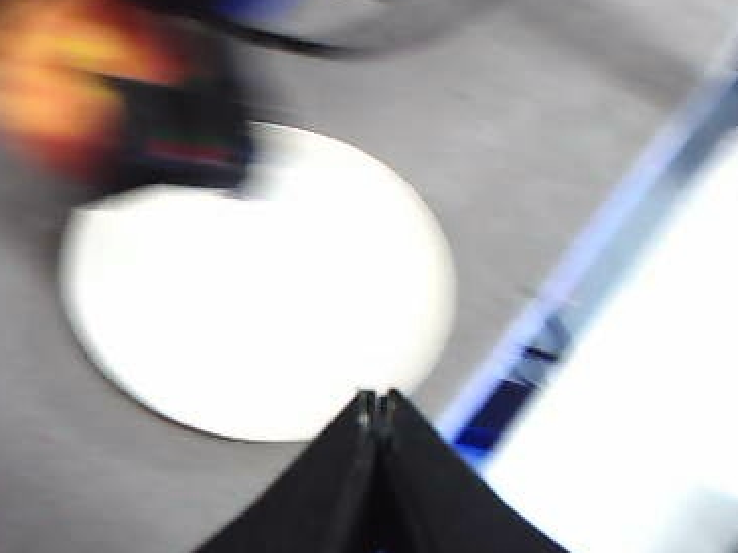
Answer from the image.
- Checking: how far is the plate near (264, 284) from my camera right now, in centimetres?
= 50.2
- Checking: how far is pixel (453, 154) from my camera right now, in centimetres?
= 58.5
- Checking: how far is pixel (447, 55) from my camera right now, in centimetres?
= 63.4
- Checking: how far is pixel (647, 481) from my camera right now, in centimetres?
= 48.2
